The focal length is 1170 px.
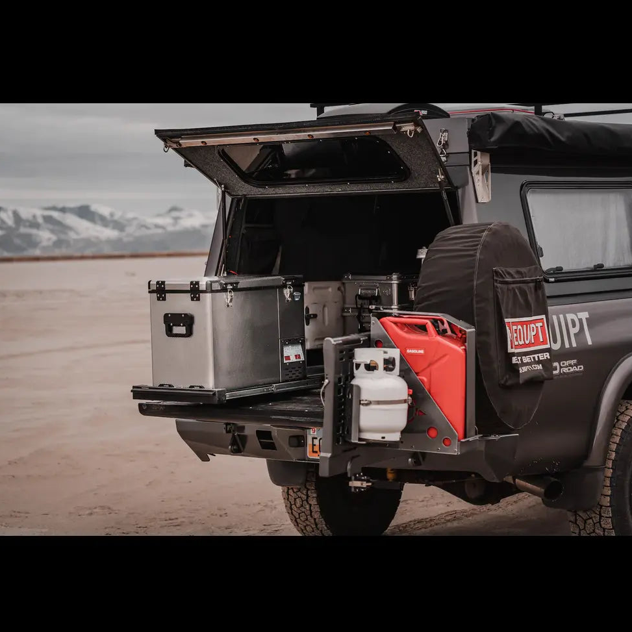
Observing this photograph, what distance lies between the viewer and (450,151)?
5.34 metres

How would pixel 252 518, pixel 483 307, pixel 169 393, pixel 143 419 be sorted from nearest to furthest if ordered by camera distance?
1. pixel 483 307
2. pixel 169 393
3. pixel 252 518
4. pixel 143 419

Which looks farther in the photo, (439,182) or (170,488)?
(170,488)

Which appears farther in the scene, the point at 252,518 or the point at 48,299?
the point at 48,299

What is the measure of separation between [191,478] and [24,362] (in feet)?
23.0

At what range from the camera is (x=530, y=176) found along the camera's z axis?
564 cm

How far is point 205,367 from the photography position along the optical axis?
18.2ft

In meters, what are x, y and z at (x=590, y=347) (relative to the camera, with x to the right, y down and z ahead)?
(1.31, 0.15, 5.57)

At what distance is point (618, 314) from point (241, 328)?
188 cm

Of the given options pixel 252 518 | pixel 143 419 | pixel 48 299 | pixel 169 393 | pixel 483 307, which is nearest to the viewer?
pixel 483 307

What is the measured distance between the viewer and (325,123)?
544cm

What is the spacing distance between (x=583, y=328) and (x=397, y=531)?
1944 mm

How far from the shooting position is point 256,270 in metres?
6.49

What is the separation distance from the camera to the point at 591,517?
18.7 ft

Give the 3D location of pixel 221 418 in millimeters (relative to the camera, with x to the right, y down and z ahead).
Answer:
(-446, 486, 5543)

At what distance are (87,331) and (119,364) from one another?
13.7 ft

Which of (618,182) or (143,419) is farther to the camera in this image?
(143,419)

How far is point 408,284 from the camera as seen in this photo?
610cm

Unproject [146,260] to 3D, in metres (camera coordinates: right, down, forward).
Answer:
(-6.10, -1.99, 42.15)

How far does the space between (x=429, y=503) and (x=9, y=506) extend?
8.72 ft

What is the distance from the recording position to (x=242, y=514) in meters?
7.18

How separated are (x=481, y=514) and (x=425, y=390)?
9.10ft

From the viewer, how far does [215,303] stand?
18.2 feet
